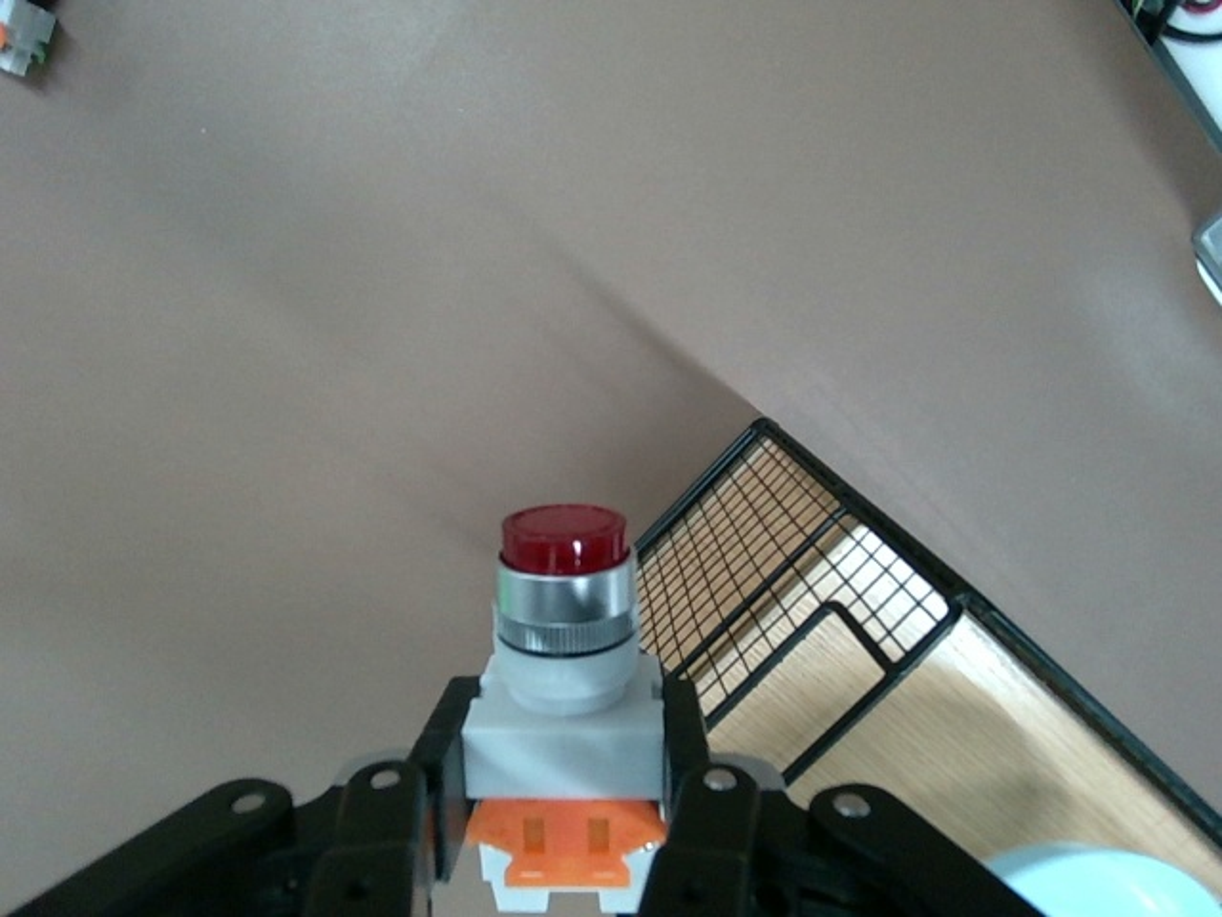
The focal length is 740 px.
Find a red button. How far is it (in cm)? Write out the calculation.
Location: (566, 539)
Edge pixels: (503, 539), (625, 539)
Size in pixels = 625 − 503 = 122 px
Actual size ≈ 2.2 cm
Depth = focal length × actual size / size in pixels = 740 × 2.2 / 122 = 13.3 cm
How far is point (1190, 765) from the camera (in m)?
0.537
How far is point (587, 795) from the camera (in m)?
0.134
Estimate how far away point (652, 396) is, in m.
0.445
